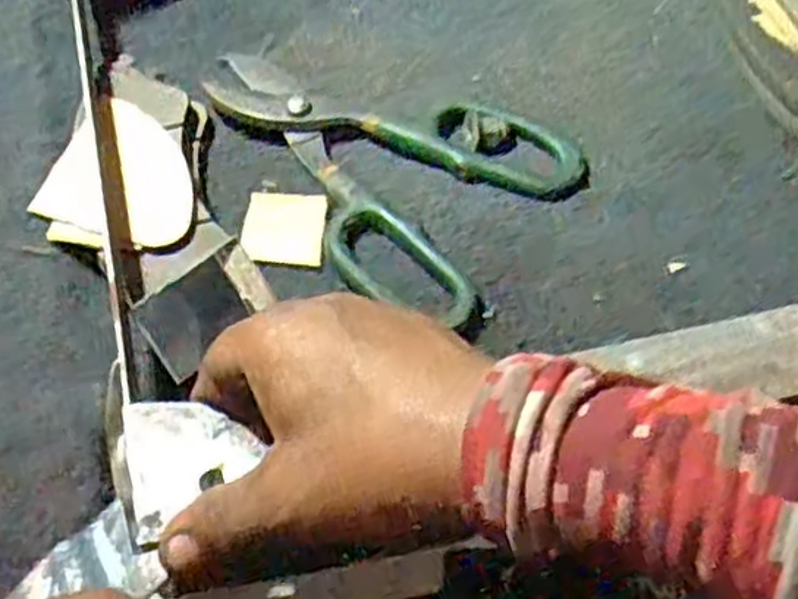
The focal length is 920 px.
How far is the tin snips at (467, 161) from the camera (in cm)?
46.3
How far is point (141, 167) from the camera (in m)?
0.438
